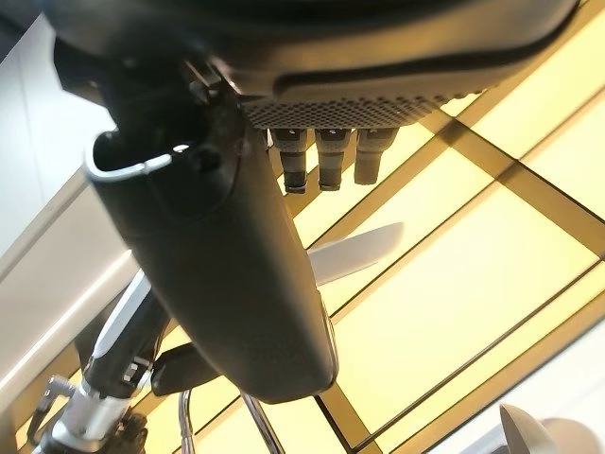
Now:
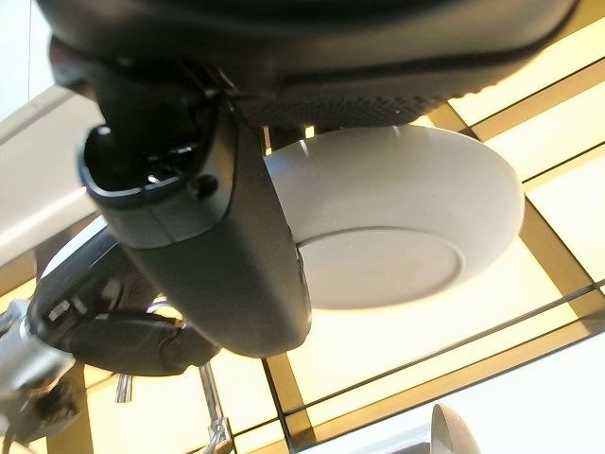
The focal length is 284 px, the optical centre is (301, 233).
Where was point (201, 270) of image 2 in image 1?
on the gripper
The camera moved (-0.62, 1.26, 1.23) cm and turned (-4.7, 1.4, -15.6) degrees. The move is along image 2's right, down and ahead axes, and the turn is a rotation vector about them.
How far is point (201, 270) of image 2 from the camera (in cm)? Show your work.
Match in image 1: it moves with the camera, so can't triangulate
Estimated depth ≈ 6.5 cm
